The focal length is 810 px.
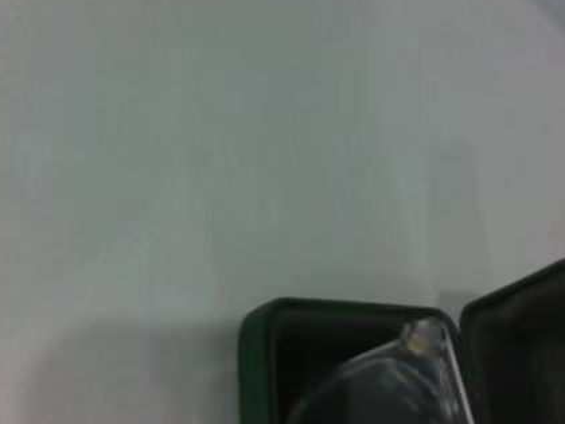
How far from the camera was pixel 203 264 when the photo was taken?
0.721ft

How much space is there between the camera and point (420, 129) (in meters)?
0.280

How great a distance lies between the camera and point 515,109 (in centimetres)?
31.0

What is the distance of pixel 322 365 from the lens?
0.218m

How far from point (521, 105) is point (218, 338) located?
161mm

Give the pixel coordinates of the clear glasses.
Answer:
(388, 415)

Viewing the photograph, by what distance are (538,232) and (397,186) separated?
0.207 feet

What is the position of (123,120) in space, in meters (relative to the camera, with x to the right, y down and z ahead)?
(-0.043, -0.025, 0.219)

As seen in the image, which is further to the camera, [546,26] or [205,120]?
[546,26]

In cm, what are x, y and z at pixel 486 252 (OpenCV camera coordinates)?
(6.8, 1.4, 28.0)

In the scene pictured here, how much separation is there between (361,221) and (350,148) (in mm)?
24

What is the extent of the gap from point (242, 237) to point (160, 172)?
30 millimetres

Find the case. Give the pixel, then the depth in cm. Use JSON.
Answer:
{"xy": [260, 415], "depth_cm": 20.5}

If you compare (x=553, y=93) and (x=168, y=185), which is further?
(x=553, y=93)

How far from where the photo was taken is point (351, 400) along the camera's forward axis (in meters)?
0.217

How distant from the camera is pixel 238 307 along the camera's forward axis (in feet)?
0.727

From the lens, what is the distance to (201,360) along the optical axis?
0.693 ft

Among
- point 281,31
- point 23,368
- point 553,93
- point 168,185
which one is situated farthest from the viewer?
point 553,93

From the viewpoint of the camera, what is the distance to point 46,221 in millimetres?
199
